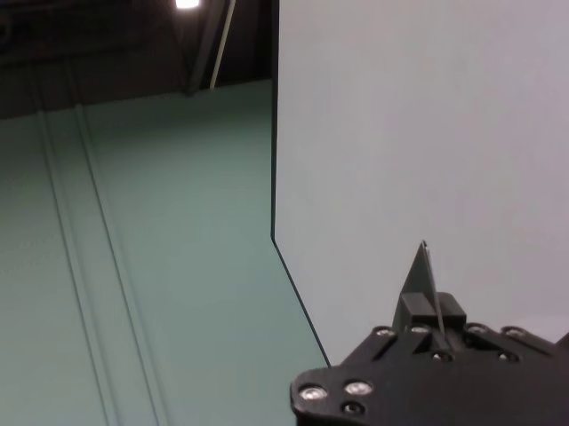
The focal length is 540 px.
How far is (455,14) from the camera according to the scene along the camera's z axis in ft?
0.96

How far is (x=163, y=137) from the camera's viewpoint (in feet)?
5.86

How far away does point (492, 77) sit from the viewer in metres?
0.28

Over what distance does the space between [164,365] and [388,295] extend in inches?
36.13

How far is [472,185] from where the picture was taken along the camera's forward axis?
1.040 feet

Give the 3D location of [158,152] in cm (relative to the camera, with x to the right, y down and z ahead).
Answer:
(-43.2, -22.0, 173.7)

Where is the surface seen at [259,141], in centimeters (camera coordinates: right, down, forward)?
(-11.4, -26.7, 182.1)

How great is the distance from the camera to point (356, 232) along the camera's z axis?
52.3 centimetres

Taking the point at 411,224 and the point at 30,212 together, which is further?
the point at 30,212

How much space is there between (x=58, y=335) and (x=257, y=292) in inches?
19.33

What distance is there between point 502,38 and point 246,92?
1.79 meters

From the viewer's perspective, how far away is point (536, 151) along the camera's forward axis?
0.26 metres

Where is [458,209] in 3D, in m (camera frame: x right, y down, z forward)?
(0.103, -0.007, 0.338)

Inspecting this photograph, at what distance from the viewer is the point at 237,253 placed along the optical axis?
4.925 ft

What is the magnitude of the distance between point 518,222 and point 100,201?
1.46 m

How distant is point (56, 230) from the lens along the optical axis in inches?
58.98

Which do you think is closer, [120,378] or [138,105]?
[120,378]

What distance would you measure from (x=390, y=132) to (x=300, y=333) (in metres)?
1.02

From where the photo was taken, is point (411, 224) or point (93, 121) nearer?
point (411, 224)

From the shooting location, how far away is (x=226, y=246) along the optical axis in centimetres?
151.4

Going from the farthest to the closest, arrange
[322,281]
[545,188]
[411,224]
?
[322,281] → [411,224] → [545,188]

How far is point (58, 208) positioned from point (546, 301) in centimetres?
150.2

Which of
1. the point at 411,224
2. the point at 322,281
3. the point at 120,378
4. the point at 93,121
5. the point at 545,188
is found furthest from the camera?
the point at 93,121
